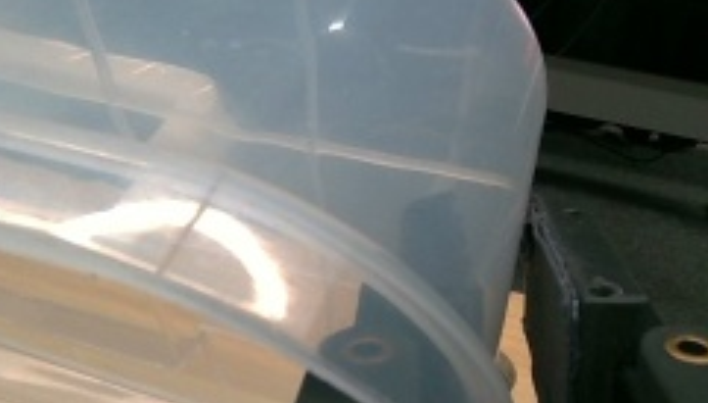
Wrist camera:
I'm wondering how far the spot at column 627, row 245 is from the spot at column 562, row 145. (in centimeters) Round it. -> 51
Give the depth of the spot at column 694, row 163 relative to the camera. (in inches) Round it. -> 75
